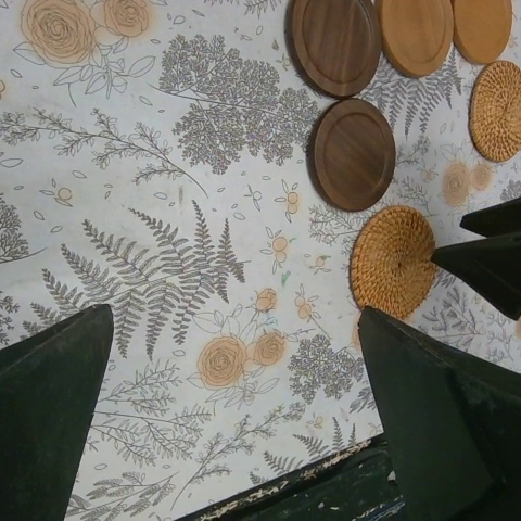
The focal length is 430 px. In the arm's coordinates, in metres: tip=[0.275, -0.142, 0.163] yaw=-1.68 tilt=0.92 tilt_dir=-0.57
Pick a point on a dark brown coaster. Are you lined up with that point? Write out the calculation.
Dark brown coaster: at (333, 35)
Going straight down, the gripper lands at: (125, 274)
Error right in the picture: about 0.155 m
Error up in the picture: about 0.176 m
Picture right, in the arm's axes = (cos(yaw), sin(yaw)) = (cos(-1.68), sin(-1.68)) = (-0.109, -0.994)
Picture up, in the arm's axes = (-sin(yaw), cos(yaw)) = (0.994, -0.109)
Move = error right * picture right + error up * picture up = 0.155 * (-0.109, -0.994) + 0.176 * (0.994, -0.109) = (0.158, -0.173) m
Goal = tip + move = (0.275, -0.142) + (0.158, -0.173) = (0.433, -0.315) m
Distance to move = sqrt(0.158^2 + (-0.173)^2) = 0.234 m
Lined up (within 0.02 m)? 0.234 >= 0.02, so no
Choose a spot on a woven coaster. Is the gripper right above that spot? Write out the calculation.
Woven coaster: at (500, 103)
Going straight down, the gripper lands at: (125, 274)
Error right in the picture: about 0.375 m
Error up in the picture: about 0.157 m
Picture right, in the arm's axes = (cos(yaw), sin(yaw)) = (cos(-1.68), sin(-1.68)) = (-0.109, -0.994)
Picture up, in the arm's axes = (-sin(yaw), cos(yaw)) = (0.994, -0.109)
Move = error right * picture right + error up * picture up = 0.375 * (-0.109, -0.994) + 0.157 * (0.994, -0.109) = (0.115, -0.390) m
Goal = tip + move = (0.275, -0.142) + (0.115, -0.390) = (0.390, -0.532) m
Distance to move = sqrt(0.115^2 + (-0.390)^2) = 0.407 m
Lined up (within 0.02 m)? 0.407 >= 0.02, so no
